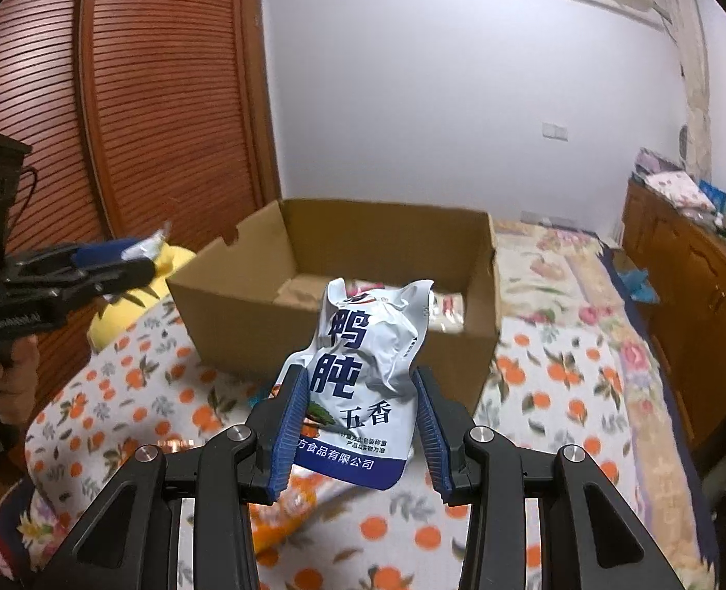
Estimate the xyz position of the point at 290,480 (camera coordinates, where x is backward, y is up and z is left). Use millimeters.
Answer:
(-221, -150, 57)

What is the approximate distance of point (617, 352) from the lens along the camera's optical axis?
0.64m

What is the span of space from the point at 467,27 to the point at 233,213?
1.71 m

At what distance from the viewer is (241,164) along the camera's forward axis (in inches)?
45.57

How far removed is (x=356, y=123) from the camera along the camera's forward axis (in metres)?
1.91

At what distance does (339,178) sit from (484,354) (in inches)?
85.67

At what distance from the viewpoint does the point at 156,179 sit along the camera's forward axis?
2.589 ft

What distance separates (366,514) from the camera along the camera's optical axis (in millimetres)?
205

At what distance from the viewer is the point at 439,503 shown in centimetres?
20.8

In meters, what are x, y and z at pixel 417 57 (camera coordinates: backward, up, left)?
(-1.528, 1.447, -0.337)

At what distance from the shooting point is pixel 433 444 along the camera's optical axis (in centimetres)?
8.1

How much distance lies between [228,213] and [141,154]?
1.524 ft

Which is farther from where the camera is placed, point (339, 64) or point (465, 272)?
point (339, 64)

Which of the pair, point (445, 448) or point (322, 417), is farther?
point (322, 417)

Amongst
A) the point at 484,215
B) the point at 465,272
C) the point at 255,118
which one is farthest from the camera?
the point at 255,118

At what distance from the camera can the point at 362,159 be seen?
204.6 centimetres

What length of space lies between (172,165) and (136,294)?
49.6 cm
